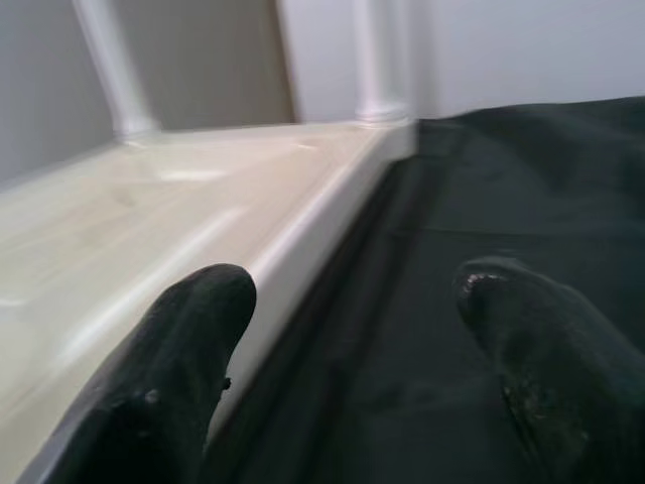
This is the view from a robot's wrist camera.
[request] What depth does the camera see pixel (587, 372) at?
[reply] Approx. 6.2 cm
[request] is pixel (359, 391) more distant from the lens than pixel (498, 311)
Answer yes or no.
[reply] Yes
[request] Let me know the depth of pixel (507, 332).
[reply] Approx. 8.0 cm
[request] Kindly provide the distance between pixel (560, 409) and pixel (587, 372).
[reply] Approx. 0.9 cm
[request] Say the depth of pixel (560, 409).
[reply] Approx. 6.7 cm
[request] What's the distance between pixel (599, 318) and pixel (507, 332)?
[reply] Approx. 1.6 cm
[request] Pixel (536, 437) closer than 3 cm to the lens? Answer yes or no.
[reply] No
